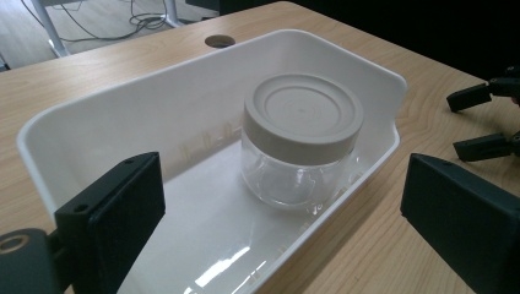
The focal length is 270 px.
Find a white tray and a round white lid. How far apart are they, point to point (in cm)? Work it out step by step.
White tray: at (225, 239), depth ~ 20.0 cm
Round white lid: at (304, 113), depth ~ 17.5 cm
Difference across the image ~ 10.7 cm
Depth difference = 20.0 - 17.5 = 2.5 cm
Straight-line distance = sqrt(difference across the image**2 + depth difference**2) = sqrt(10.7**2 + 2.5**2) = 11.0 cm
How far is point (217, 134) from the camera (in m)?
0.258
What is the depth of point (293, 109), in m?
0.177
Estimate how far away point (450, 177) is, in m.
0.074
